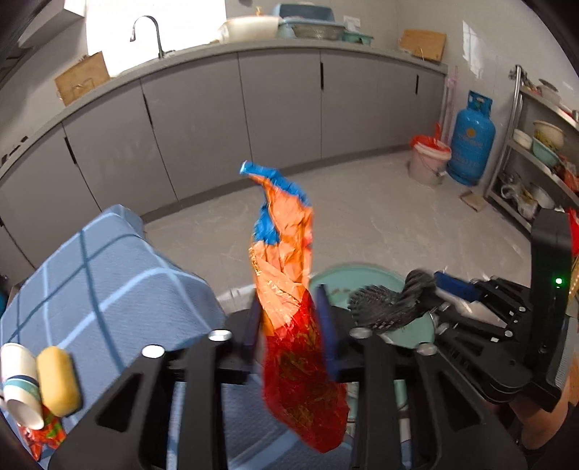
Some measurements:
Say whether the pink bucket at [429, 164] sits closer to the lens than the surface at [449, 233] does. No.
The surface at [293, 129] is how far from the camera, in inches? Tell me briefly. The camera is separated from the surface at [293, 129] by 41.4 inches.
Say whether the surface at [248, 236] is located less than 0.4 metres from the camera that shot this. No.
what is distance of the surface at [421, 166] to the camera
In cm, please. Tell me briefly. The depth of the surface at [421, 166] is 109.5 centimetres.
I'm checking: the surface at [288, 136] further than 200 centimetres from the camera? No.
